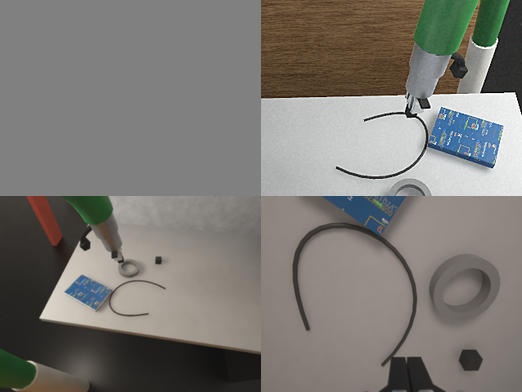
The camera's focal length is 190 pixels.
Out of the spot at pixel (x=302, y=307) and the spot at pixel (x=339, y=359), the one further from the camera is the spot at pixel (x=339, y=359).
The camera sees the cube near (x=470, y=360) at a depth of 14.1 inches.
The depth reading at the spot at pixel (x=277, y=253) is 10.3 inches.
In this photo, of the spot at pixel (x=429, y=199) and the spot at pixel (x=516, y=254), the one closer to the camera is the spot at pixel (x=429, y=199).
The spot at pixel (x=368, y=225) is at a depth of 9.3 inches.
